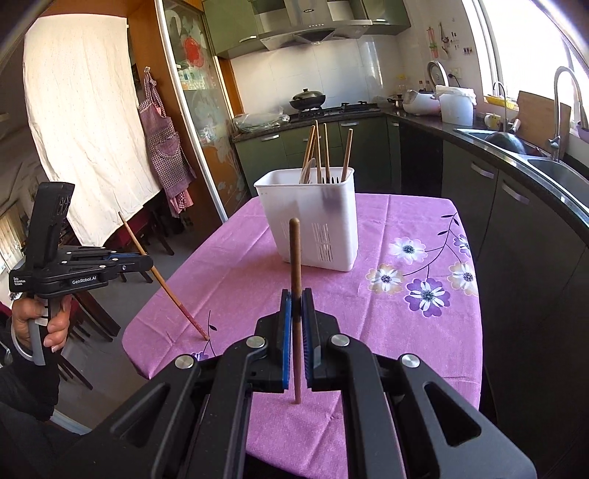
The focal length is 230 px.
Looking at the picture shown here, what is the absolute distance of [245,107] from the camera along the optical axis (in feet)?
6.603

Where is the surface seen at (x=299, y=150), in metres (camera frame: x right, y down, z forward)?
(0.060, -0.763, 1.763)

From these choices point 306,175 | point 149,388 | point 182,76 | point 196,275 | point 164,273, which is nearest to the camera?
point 149,388

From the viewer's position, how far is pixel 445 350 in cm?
21.1

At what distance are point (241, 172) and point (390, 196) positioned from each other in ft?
5.428

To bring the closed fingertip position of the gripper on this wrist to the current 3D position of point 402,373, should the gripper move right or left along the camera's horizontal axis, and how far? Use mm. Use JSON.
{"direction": "right", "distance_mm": 36}

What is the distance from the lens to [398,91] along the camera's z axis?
67.25 inches

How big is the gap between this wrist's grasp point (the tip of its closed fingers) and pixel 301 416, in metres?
0.171

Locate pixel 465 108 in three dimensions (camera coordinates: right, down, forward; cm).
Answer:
(92.3, -71.8, 77.9)

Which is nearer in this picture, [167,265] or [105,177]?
[105,177]

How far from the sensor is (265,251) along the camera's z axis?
464 mm

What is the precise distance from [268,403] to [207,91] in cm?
189.0

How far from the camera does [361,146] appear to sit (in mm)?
1690

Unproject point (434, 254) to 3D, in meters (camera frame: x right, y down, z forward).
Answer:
(0.250, 0.020, 0.343)

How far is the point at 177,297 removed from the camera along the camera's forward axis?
1.334 feet

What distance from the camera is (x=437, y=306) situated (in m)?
0.264

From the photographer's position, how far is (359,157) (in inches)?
68.94

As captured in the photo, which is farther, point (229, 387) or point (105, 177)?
point (105, 177)

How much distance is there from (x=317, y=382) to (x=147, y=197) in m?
1.467

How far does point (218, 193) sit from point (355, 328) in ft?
4.653

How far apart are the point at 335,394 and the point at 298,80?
7.874ft

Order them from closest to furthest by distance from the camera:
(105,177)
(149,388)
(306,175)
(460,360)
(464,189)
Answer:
1. (149,388)
2. (460,360)
3. (306,175)
4. (464,189)
5. (105,177)

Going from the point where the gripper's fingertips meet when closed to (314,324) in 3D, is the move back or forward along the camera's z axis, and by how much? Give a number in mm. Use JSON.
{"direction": "back", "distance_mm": 38}

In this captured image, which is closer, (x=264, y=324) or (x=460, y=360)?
(x=264, y=324)

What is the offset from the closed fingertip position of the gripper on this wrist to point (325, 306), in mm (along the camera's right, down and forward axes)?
(48, 56, 192)

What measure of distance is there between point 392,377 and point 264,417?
21.7cm

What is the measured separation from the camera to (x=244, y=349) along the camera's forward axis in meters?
0.076
